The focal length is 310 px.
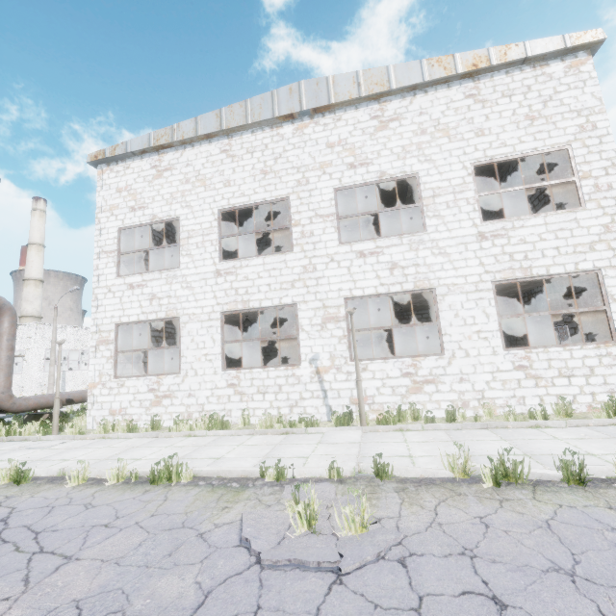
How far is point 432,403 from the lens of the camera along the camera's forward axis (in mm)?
9242

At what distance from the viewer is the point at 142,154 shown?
1301 centimetres

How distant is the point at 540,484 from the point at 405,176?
9295 millimetres

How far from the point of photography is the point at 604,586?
247 centimetres

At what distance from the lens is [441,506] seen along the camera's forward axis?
12.9ft

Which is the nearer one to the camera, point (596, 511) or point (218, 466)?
point (596, 511)

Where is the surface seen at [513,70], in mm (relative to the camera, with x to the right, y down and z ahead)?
(6807, -7860, 10203)

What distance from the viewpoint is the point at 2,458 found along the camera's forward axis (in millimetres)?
8109

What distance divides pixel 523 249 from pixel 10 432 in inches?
717

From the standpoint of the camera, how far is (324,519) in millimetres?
3801

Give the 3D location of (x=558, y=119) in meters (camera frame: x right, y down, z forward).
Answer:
(7.87, -5.91, 9.67)

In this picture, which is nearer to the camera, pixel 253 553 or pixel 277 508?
pixel 253 553

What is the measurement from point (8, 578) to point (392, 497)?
14.3 ft

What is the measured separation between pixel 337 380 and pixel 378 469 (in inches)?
196

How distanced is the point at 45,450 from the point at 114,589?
811cm

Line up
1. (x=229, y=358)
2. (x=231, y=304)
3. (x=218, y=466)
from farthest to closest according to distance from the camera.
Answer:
(x=229, y=358)
(x=231, y=304)
(x=218, y=466)

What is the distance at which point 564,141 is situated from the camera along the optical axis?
9547 millimetres

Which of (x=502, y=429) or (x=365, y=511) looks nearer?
(x=365, y=511)

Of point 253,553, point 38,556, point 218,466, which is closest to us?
point 253,553

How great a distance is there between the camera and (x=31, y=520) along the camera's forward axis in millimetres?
4402

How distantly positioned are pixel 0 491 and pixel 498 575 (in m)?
7.97

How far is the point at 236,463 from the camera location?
616 centimetres

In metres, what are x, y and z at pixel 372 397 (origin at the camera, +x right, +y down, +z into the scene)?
(2.03, 2.78, 9.63)
